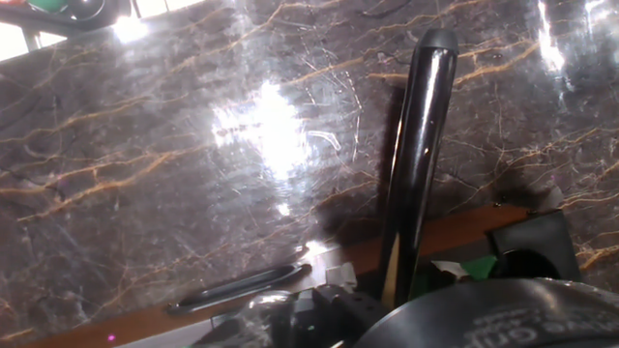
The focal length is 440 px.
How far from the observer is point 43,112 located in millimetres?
280

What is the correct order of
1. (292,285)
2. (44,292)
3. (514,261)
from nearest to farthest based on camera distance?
(514,261), (292,285), (44,292)

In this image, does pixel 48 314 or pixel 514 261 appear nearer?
pixel 514 261

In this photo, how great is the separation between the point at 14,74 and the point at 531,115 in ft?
1.103

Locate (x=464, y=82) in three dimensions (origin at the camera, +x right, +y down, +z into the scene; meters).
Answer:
(0.099, -0.062, 0.291)

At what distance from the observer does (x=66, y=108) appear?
0.920ft

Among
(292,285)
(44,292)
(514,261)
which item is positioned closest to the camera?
(514,261)

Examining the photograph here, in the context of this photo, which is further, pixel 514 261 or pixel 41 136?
pixel 41 136

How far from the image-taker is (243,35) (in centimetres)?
28.4

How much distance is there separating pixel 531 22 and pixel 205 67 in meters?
0.217

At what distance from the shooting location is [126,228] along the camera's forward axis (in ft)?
0.930

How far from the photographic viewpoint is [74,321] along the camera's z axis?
0.283m

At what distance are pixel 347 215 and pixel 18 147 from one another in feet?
0.705

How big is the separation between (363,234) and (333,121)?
0.077 metres

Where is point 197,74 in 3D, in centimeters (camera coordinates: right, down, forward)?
(-7.6, -6.6, 28.4)

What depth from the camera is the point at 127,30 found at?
281mm

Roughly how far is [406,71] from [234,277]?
17.7 centimetres

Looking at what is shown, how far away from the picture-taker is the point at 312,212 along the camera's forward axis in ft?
0.946

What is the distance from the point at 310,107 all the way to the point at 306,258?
9.9 cm

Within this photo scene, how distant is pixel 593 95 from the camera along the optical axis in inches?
11.59

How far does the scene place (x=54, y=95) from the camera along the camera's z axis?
11.02 inches

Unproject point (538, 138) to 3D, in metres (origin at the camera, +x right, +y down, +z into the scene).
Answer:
(0.148, -0.026, 0.294)
